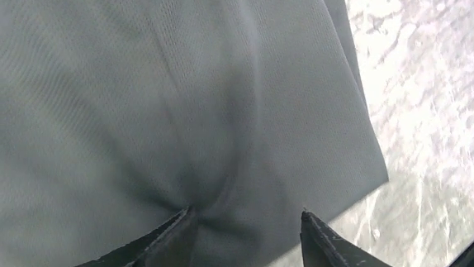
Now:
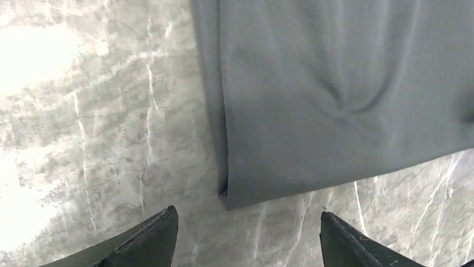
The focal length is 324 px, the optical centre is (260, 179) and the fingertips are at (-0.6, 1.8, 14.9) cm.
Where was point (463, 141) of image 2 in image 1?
[372, 180]
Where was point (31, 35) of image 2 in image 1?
out of view
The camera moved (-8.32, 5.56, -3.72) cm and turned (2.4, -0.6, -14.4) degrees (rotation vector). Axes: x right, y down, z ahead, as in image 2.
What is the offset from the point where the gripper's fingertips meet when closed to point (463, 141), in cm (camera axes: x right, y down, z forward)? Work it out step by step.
In image 1: (372, 180)
Lens distortion: small
With the camera's turn undone = (372, 180) rotated by (-2.4, 0.6, 14.4) degrees = (371, 222)
Parallax in x = 371 - 463 = -92 px
Pixels from centre = 371 - 260 = 111 px
Depth = (focal length * move right - pixels from centre * move ahead) / parallax = (324 * (-8.32) - 111 * (-3.72)) / (-92) = (-2695.68 - (-412.92)) / (-92) = -2282.76 / (-92) = 24.8 cm
Right of the camera: about 15.7 cm
Down from the camera: about -2.9 cm
Offset = (right, down, depth) - fingertips = (15.7, -2.9, 24.8) - (-0.6, 1.8, 14.9) = (16.3, -4.7, 9.9) cm
If I closed now, would that point be between the fingertips? no
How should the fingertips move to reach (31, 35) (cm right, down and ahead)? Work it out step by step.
In image 1: out of view, so can't triangulate
Depth by eye: about 13.0 cm
Right of the camera = (x - centre x) * depth / focal length = (31 - 260) * 13.0 / 324 = -9.2 cm
Down from the camera = (y - centre y) * depth / focal length = (35 - 179) * 13.0 / 324 = -5.8 cm
Offset = (right, down, depth) - fingertips = (-9.2, -5.8, 13.0) - (-0.6, 1.8, 14.9) = (-8.6, -7.6, -1.9) cm
If I closed now, would that point be between the fingertips? no
